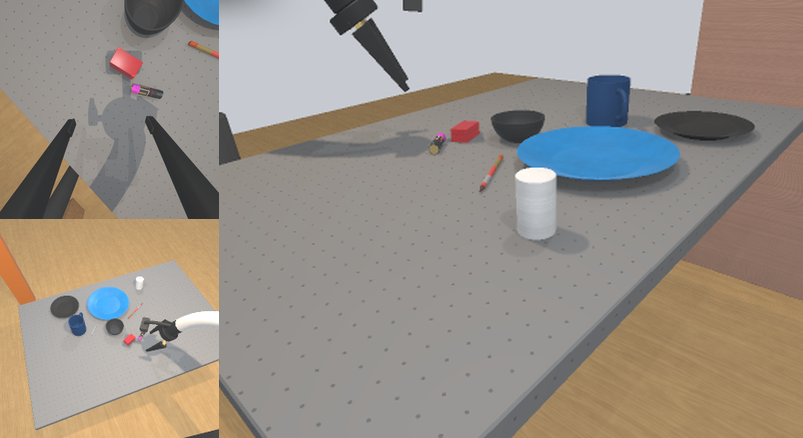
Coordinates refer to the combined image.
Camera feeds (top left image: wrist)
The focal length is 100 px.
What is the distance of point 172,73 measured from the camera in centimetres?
20.8

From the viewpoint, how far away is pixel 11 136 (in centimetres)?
119.4

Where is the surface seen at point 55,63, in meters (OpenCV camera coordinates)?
(-0.116, -0.100, 0.206)

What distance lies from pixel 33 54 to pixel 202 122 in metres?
0.407

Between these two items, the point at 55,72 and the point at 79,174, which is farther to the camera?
the point at 79,174

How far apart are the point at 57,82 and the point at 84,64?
0.072 m

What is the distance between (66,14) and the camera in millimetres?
195

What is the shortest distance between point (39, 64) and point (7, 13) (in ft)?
0.378

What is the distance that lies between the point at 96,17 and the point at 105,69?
103 mm

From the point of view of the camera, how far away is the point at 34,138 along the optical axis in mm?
1197

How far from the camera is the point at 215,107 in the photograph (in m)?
0.216

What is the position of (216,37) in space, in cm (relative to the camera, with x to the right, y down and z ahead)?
(22.2, -15.0, 19.9)

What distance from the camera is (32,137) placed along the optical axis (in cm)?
119.6

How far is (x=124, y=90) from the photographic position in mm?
213

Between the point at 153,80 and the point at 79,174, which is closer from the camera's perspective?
the point at 153,80

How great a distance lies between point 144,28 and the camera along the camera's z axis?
15.9 cm
